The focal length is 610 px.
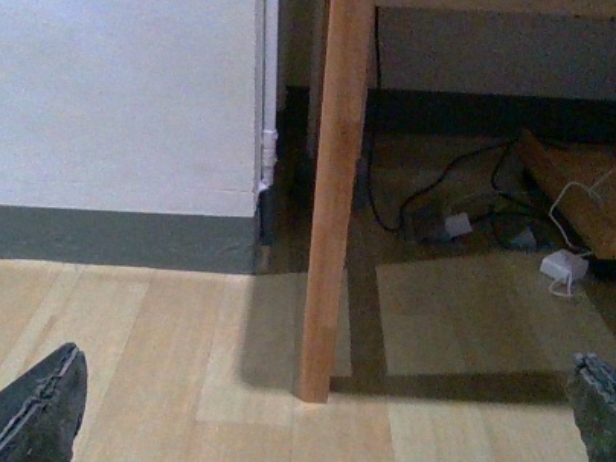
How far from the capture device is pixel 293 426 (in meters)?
0.743

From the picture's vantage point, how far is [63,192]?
0.939 m

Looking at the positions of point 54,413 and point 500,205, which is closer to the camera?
point 54,413

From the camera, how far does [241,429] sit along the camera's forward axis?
733 mm

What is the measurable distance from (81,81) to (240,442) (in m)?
0.541

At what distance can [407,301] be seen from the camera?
0.981 m

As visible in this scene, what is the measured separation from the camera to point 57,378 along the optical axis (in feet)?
0.282

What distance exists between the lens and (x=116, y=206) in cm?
95.4

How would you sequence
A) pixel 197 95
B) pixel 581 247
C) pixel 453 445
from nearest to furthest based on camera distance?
pixel 453 445 → pixel 197 95 → pixel 581 247

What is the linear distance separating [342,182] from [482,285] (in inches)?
20.22

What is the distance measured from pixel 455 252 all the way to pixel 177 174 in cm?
51.7

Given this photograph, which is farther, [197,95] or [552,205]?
[552,205]

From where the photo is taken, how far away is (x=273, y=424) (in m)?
0.744

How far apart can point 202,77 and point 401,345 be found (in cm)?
47.9

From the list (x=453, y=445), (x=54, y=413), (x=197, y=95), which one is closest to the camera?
(x=54, y=413)

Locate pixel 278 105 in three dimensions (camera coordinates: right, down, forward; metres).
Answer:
(-0.047, -0.195, 0.955)

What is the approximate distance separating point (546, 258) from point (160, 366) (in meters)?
0.686

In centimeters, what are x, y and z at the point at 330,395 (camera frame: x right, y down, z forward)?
(2.8, 21.4, 78.9)

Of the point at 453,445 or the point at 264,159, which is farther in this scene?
the point at 264,159

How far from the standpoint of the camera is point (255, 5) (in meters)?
0.821

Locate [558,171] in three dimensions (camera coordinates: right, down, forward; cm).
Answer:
(50.3, -11.9, 125.3)

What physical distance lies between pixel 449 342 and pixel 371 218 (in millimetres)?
368

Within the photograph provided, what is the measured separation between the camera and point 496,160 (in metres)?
1.471
